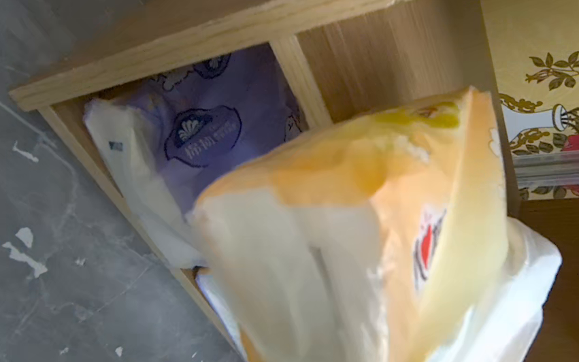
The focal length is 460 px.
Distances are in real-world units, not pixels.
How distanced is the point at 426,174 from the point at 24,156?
0.22 m

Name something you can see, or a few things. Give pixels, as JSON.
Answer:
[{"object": "held pack", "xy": [358, 238]}]

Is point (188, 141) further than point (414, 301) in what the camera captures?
Yes

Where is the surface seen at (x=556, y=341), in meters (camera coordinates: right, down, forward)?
(0.211, 0.118, 0.328)

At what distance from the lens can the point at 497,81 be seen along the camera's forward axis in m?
0.68

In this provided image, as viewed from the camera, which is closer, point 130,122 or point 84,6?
point 130,122

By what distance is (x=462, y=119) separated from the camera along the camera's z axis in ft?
0.42

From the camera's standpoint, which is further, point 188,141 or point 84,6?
point 84,6

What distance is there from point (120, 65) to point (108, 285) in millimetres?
136

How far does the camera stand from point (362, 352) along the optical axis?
85 millimetres

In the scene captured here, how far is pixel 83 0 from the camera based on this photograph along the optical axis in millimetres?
287

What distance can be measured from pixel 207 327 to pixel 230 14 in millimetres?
237

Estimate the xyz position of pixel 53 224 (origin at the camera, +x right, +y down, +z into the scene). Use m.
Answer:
(-0.122, 0.022, 0.264)

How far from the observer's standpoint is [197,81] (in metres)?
0.27

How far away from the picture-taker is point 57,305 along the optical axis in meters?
0.26

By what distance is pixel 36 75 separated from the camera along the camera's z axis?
0.26 metres

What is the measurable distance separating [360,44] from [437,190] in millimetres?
99

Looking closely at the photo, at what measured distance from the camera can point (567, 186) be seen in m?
0.75
